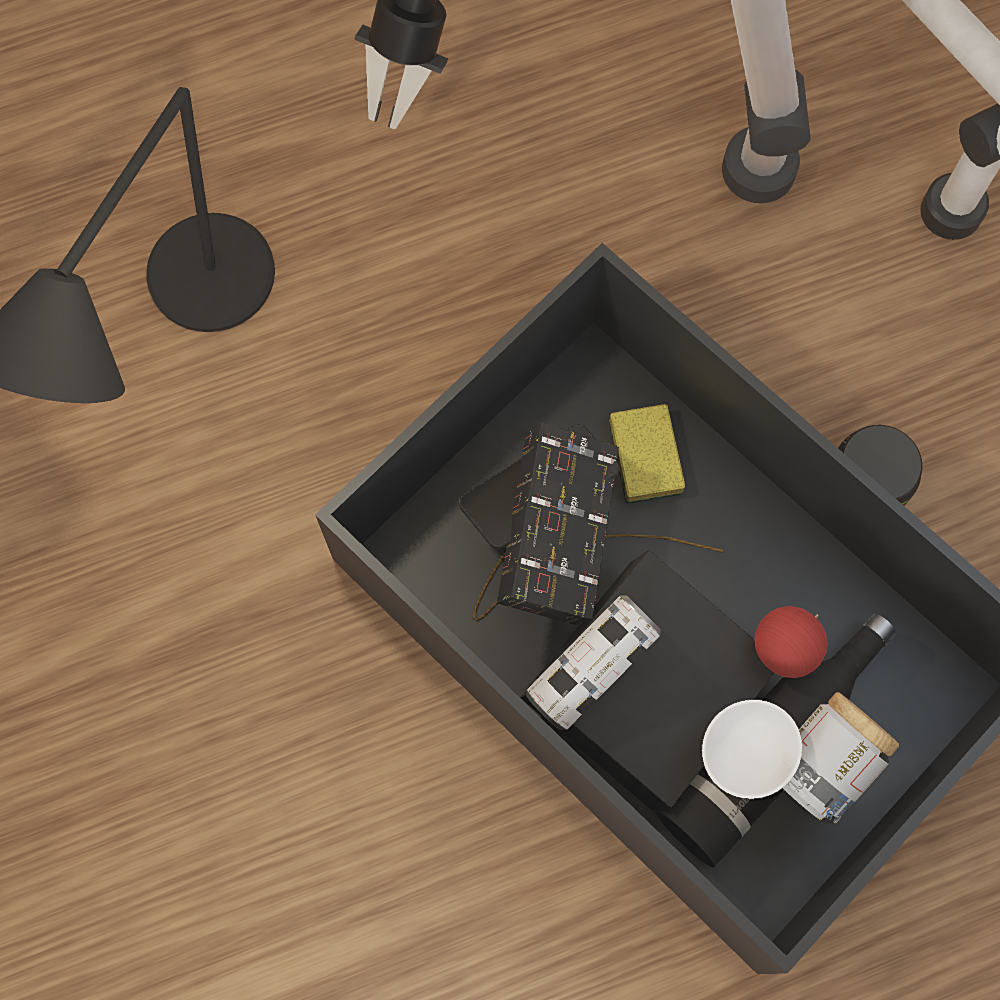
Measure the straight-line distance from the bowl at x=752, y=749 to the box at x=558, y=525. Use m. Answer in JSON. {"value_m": 0.28}
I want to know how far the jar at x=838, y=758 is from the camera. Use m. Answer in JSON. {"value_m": 1.45}
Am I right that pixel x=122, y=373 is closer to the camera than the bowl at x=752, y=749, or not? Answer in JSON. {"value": false}
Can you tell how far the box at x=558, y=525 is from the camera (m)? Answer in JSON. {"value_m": 1.54}
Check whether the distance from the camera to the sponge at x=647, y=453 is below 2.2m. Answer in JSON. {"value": true}
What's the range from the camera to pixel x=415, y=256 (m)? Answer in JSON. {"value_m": 1.77}
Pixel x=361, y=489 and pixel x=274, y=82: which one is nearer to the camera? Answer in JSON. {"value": "pixel x=361, y=489"}
